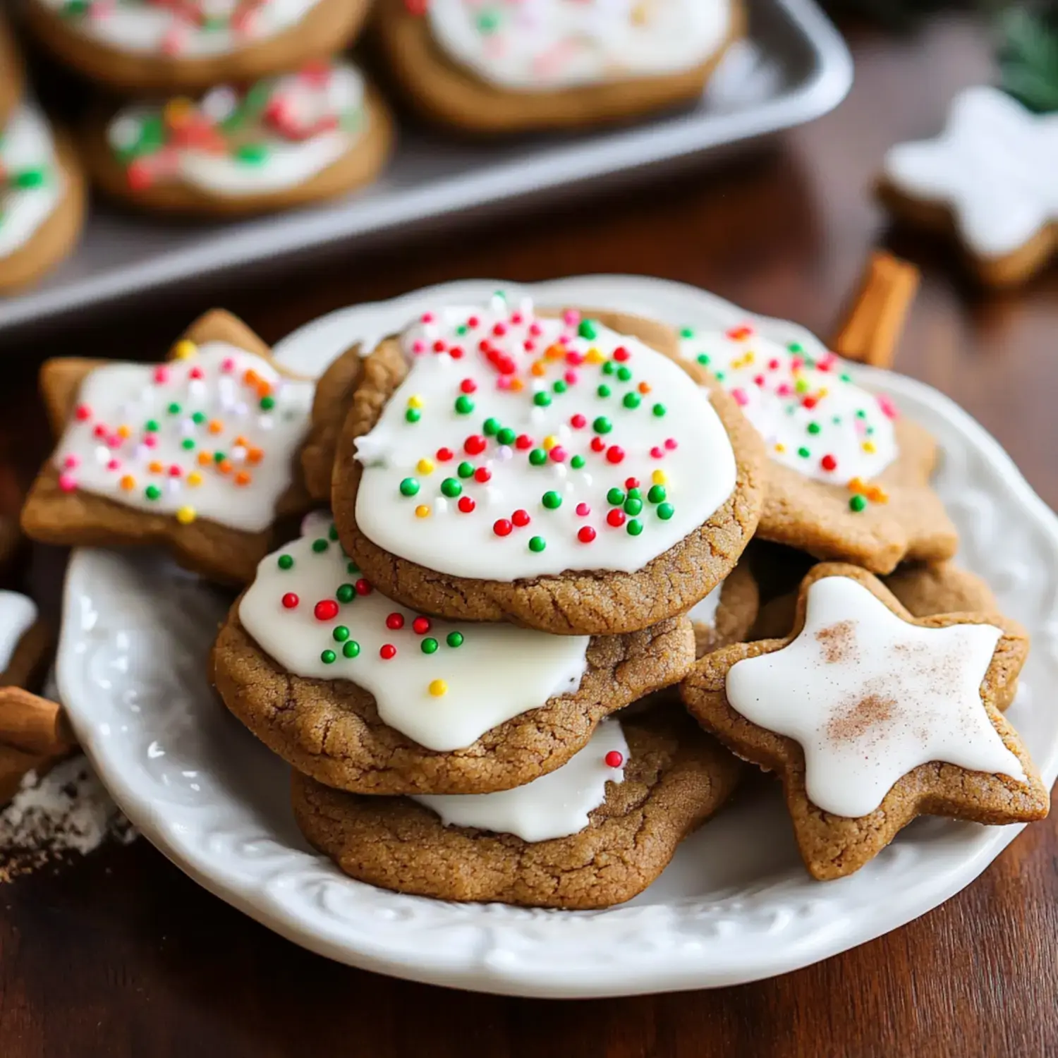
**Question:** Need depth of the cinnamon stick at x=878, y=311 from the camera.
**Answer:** about 39.5 cm

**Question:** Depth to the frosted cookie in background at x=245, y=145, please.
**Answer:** about 41.8 cm

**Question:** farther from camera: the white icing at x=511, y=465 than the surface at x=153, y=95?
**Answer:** no

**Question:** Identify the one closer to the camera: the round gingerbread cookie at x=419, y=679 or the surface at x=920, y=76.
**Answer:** the round gingerbread cookie at x=419, y=679

